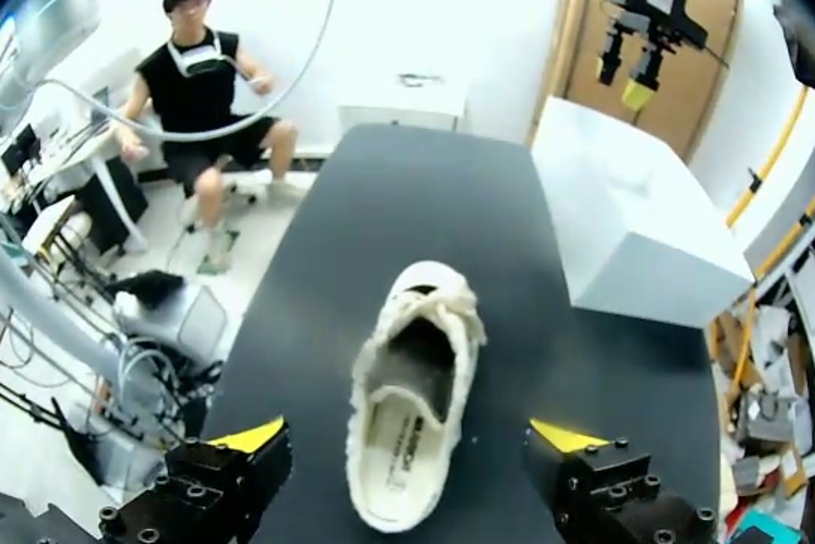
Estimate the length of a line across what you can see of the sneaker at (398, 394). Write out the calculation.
Physical size ≈ 8.2 cm
Edges: (352, 382), (463, 411)
Size in pixels = √((463 − 352)² + (411 − 382)²) = 115 px
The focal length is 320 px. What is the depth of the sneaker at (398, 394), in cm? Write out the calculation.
Distance = focal length × physical size / size in pixels = 320 × 8.2 / 115 = 22.8 cm
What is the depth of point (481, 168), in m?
0.512
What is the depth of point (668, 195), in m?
0.449
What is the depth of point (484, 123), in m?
1.272
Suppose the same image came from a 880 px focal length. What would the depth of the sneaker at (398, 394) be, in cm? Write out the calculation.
Distance = focal length × physical size / size in pixels = 880 × 8.2 / 115 = 62.7 cm
